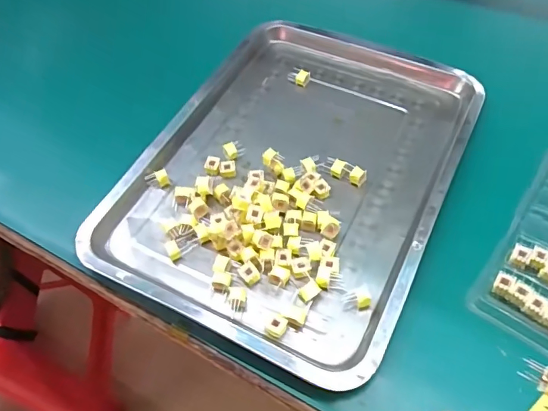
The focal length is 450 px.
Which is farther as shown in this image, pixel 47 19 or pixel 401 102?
pixel 47 19

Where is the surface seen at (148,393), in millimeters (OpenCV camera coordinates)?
(-281, 421, 1008)

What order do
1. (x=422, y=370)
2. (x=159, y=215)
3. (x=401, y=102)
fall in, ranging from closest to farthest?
(x=422, y=370), (x=159, y=215), (x=401, y=102)

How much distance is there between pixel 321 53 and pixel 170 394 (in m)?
0.81

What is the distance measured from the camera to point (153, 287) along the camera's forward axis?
39.0 cm

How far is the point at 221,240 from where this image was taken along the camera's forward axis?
40.6 centimetres

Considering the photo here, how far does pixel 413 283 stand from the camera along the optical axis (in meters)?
0.37

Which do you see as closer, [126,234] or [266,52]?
[126,234]

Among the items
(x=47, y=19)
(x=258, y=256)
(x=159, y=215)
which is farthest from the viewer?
(x=47, y=19)

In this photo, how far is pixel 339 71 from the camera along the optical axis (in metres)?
0.54

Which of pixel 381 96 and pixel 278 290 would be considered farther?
pixel 381 96

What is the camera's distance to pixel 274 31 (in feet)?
1.84

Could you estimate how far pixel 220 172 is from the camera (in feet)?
1.52

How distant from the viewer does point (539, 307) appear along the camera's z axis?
1.158 ft

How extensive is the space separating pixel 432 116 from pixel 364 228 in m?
0.17

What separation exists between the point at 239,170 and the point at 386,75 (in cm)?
21.5

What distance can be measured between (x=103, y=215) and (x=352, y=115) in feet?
0.94

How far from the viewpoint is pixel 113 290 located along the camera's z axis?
408mm

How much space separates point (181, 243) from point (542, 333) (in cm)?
31.3

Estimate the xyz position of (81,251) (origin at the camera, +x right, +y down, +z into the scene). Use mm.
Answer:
(-174, 42, 406)

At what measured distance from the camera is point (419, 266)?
38.2 centimetres

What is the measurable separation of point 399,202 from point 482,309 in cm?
12.1

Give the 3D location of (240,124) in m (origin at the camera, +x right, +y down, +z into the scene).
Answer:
(-0.037, -0.091, 0.510)
